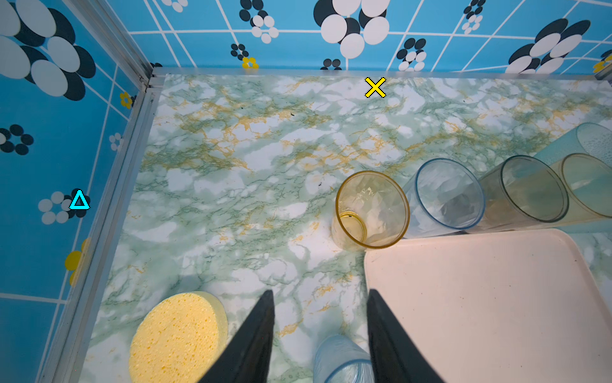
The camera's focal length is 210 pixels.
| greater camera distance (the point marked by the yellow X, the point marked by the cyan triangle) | the point marked by the yellow X |
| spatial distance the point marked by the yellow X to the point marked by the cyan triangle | 59.4 centimeters |
